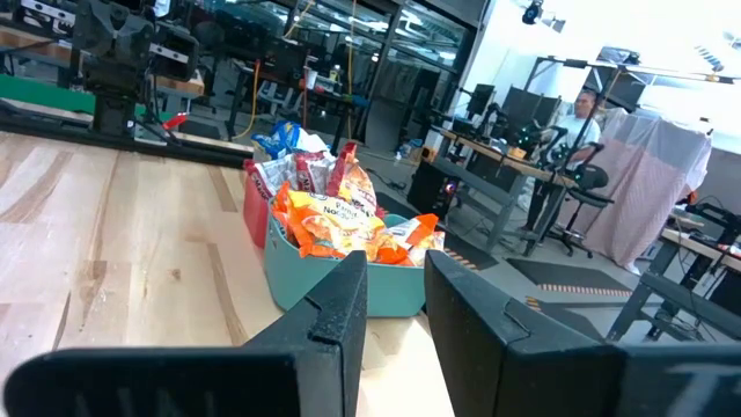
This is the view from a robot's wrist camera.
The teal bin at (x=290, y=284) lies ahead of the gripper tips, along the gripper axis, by 22.0 centimeters.
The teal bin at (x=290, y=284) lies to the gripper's left.
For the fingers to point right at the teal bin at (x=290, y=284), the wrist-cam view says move down.
